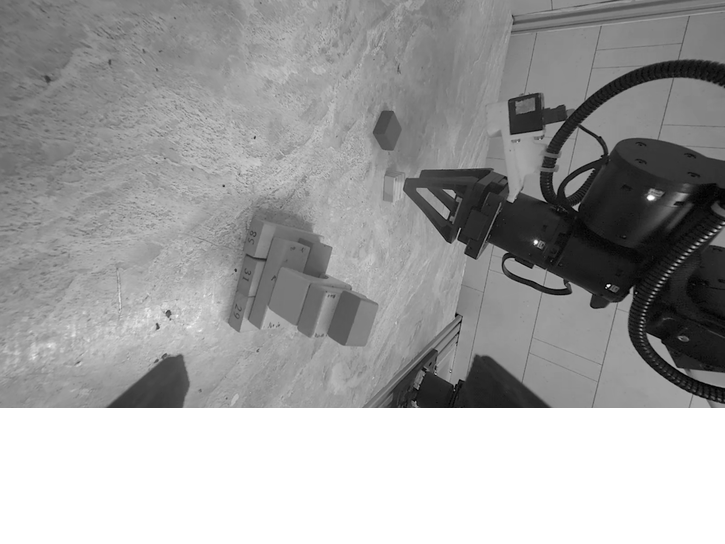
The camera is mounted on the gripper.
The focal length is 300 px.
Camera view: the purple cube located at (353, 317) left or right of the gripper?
right

